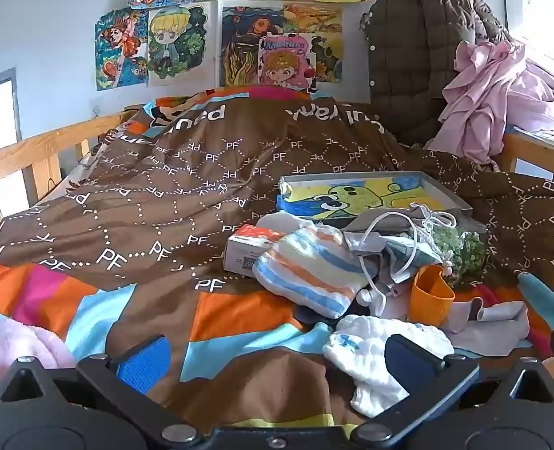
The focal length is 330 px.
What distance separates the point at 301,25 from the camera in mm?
1256

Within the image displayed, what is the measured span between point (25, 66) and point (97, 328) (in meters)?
1.640

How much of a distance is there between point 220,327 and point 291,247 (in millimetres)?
131

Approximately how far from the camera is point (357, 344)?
25.9cm

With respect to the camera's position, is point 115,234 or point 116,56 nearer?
point 115,234

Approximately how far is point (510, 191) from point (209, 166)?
66.0 cm

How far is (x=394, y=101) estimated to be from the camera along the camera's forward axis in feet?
3.445

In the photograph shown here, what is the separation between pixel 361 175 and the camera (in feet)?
2.531

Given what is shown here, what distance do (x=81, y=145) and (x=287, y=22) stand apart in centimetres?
98.2

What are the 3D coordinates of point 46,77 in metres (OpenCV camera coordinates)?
(-1.081, -0.734, 1.182)

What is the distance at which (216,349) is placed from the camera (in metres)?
0.288

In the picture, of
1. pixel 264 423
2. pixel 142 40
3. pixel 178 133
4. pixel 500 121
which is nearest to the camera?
pixel 264 423

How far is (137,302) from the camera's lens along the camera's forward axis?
1.024ft

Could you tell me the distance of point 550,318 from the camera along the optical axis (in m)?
0.285

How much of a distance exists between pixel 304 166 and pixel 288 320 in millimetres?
568

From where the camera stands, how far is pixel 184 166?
2.455 ft

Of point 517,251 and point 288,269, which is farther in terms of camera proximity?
point 517,251

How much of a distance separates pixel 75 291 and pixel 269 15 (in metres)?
1.356

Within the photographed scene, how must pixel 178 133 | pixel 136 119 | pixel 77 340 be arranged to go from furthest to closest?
pixel 136 119 > pixel 178 133 > pixel 77 340

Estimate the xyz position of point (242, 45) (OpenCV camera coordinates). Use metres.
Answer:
(-0.146, -0.771, 1.266)

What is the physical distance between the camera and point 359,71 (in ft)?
4.446

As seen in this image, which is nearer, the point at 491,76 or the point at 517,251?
the point at 517,251

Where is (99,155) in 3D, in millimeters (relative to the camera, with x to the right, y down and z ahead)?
(-478, -198, 800)
